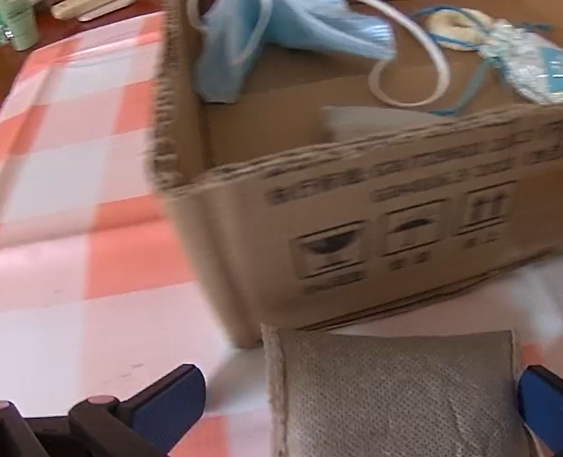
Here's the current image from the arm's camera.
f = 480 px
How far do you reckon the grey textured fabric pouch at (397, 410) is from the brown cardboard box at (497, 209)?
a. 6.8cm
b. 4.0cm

a

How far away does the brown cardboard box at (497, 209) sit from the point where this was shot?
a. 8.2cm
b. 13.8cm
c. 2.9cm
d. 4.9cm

b

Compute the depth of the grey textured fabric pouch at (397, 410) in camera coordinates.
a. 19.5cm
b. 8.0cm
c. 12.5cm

c

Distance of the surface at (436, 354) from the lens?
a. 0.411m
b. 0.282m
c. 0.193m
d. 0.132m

d

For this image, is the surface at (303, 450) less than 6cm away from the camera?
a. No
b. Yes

a

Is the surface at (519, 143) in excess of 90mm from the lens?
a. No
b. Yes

b

